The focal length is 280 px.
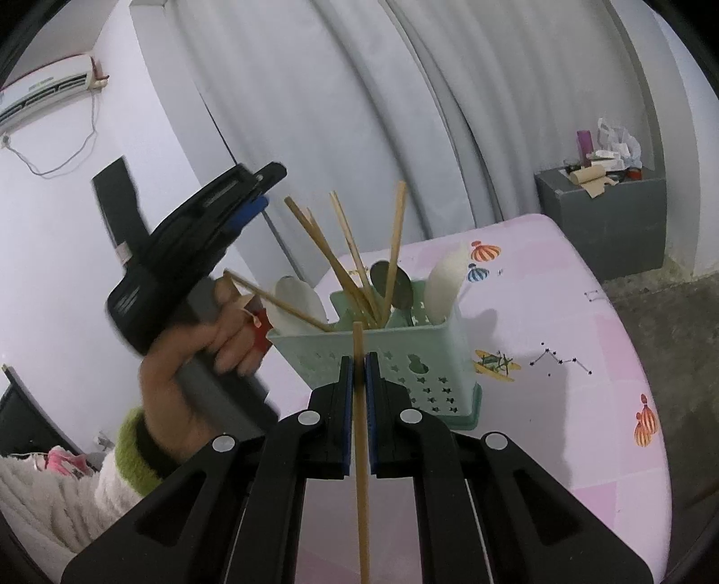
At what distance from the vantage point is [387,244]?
119.4cm

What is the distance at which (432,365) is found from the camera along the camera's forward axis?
7.98 inches

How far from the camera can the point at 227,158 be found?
1214 mm

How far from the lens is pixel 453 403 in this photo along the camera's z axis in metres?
0.227

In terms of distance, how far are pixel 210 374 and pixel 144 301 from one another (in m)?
0.061

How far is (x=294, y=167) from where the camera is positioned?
1.128 m

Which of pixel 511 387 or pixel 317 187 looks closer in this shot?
pixel 511 387

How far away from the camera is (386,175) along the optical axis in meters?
1.018

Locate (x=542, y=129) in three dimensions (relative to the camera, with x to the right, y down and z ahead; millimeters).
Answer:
(783, -712, 813)

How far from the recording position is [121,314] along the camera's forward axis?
4.16 inches

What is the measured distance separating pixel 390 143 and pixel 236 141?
0.814m

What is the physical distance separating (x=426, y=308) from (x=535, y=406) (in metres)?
0.166

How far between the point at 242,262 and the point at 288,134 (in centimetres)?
65.2

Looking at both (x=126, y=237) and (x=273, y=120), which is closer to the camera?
(x=126, y=237)

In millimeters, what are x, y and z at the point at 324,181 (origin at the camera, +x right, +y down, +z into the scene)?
(-141, -501, 1119)

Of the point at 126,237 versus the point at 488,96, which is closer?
the point at 126,237

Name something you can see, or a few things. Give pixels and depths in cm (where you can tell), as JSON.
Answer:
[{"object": "basket", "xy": [391, 360], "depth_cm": 21.7}, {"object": "dark spoon", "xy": [402, 288], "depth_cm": 23.4}, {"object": "fanned chopsticks", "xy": [362, 274]}, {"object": "single chopstick", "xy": [361, 449]}, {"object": "pink table", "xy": [584, 342], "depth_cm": 23.6}, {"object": "white sleeve", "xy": [54, 490]}]

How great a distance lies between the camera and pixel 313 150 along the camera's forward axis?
1.050m
